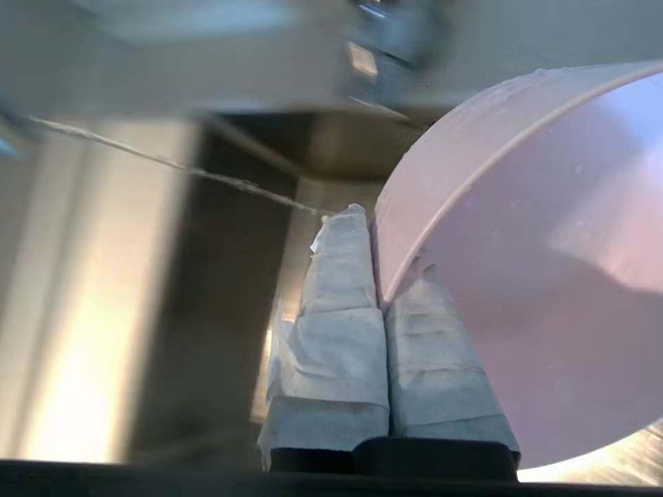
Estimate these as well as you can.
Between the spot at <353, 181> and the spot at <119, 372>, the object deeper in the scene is the spot at <353, 181>.
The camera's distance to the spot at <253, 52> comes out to 45.9 cm.
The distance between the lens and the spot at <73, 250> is 53.5 cm.
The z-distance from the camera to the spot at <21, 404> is 52.7 cm.
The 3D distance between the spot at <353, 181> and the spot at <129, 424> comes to 39.1 cm.
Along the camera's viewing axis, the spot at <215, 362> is 59.1 cm out.
